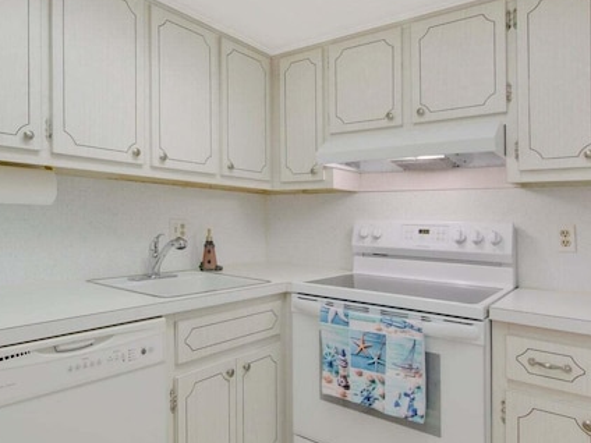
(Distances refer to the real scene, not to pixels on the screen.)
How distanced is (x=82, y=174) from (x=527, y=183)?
6.16 ft

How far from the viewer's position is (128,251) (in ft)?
6.84

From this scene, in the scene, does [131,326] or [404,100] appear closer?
[131,326]

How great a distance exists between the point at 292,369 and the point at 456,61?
1523mm

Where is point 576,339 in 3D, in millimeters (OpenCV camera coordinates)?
(850, 362, 1457)

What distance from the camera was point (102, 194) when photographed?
1.98 m

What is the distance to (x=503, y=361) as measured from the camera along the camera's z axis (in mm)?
1558

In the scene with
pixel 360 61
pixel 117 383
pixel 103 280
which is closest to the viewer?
pixel 117 383

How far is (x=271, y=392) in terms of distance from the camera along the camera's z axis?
1984 mm

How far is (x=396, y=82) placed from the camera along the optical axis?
7.02 feet

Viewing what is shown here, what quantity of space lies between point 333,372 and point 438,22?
1.56 m

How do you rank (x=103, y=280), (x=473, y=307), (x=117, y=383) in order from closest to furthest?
(x=117, y=383) < (x=473, y=307) < (x=103, y=280)

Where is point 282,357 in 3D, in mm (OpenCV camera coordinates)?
(-66, 629, 2048)

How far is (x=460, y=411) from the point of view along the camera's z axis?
1.58m

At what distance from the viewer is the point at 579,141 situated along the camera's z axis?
5.77 feet

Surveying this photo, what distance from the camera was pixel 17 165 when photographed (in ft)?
5.11

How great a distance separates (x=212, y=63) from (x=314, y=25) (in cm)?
53

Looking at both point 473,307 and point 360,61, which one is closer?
point 473,307

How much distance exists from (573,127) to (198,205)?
1715mm

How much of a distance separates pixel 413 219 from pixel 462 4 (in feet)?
3.22

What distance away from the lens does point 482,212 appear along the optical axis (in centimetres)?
218

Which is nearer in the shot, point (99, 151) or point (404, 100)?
point (99, 151)

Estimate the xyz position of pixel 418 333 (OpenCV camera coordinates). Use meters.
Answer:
(0.43, 0.40, 1.63)
